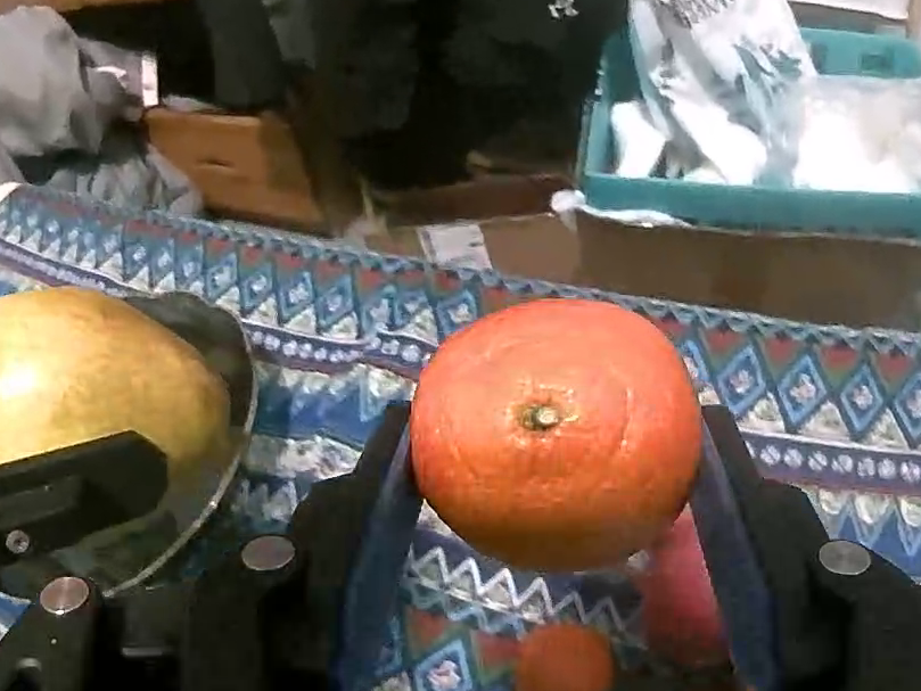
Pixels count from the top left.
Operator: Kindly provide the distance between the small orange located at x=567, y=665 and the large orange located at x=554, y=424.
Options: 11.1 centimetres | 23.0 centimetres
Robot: 23.0 centimetres
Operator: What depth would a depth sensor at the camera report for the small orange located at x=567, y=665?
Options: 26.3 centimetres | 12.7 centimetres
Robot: 26.3 centimetres
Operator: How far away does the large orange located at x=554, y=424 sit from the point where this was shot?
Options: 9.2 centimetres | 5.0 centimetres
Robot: 9.2 centimetres
